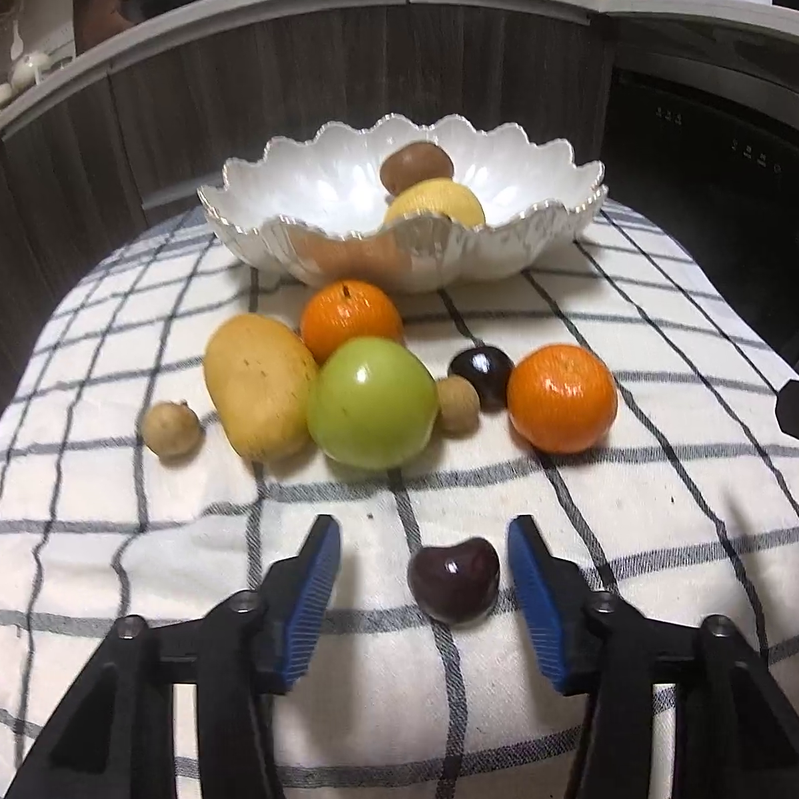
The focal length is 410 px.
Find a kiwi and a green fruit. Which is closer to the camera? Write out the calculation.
Kiwi: at (417, 165), depth: about 28.5 cm
Green fruit: at (372, 411), depth: about 13.1 cm
Comparison: 13.1 < 28.5
Closer: green fruit
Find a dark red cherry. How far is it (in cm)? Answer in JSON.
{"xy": [453, 579], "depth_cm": 11.1}
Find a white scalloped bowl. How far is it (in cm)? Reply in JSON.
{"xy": [269, 227], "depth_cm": 16.7}
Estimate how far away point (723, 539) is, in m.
0.13
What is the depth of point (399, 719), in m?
0.10
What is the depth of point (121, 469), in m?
0.16
